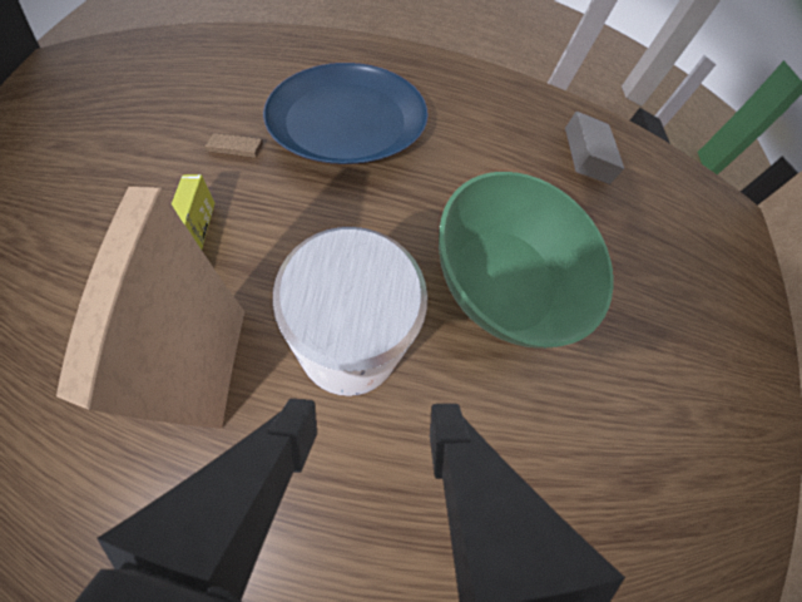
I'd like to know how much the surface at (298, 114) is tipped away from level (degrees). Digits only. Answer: 0
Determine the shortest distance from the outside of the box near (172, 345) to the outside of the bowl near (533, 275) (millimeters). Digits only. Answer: 144
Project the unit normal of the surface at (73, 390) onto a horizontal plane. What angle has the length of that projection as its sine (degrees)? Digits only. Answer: 0
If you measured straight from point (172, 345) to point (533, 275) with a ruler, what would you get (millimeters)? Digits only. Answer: 279
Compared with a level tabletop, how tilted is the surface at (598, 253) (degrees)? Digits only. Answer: 77
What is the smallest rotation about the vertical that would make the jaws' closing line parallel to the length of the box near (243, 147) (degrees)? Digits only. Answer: 9
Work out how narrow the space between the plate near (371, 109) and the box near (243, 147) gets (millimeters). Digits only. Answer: 13
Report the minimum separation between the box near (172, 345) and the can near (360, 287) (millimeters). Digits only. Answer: 48
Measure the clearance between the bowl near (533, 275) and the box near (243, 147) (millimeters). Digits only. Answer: 197
